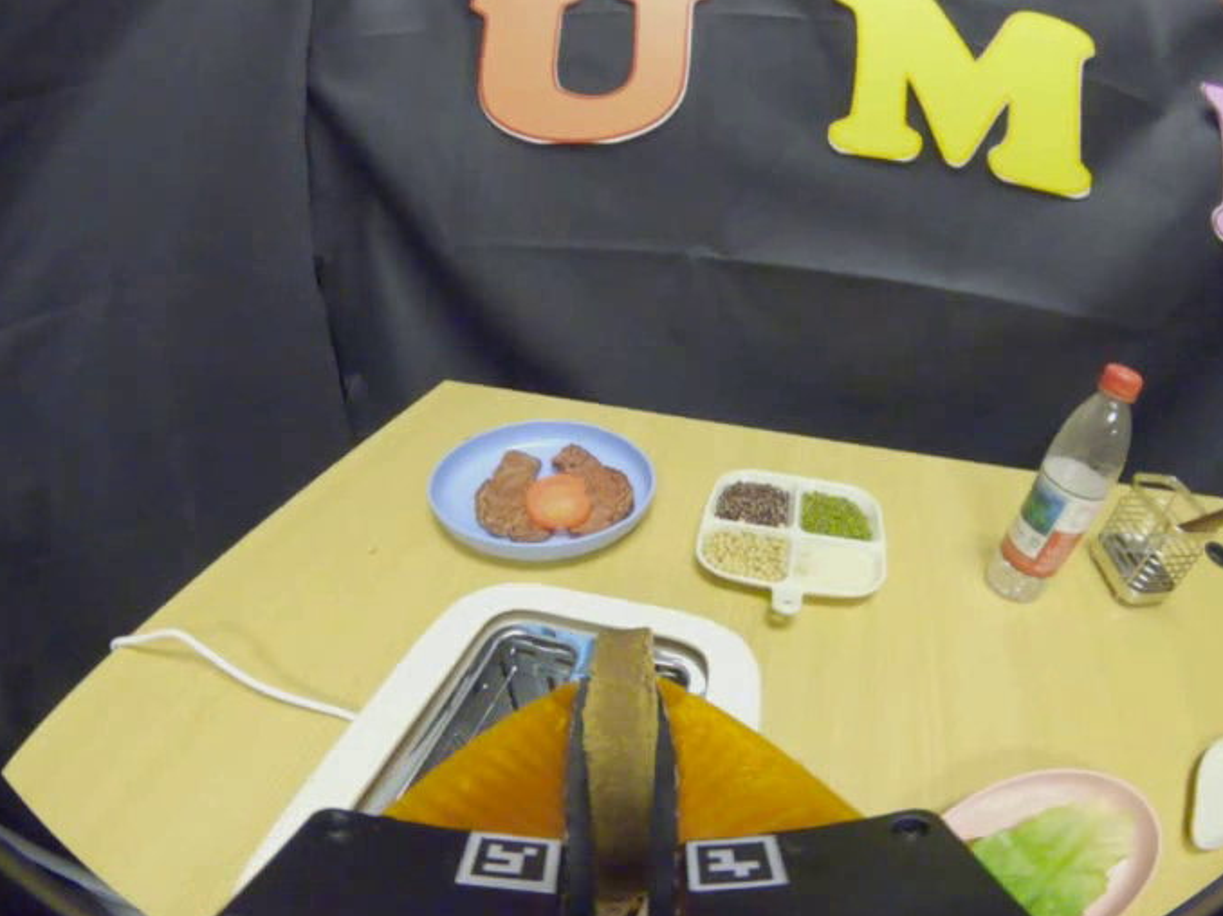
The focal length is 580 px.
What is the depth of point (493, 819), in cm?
7.3
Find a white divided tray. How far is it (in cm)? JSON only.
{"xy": [832, 565], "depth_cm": 44.3}
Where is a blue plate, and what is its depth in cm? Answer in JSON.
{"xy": [534, 439], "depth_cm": 59.8}
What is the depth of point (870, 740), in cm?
29.9
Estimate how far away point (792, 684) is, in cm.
34.6
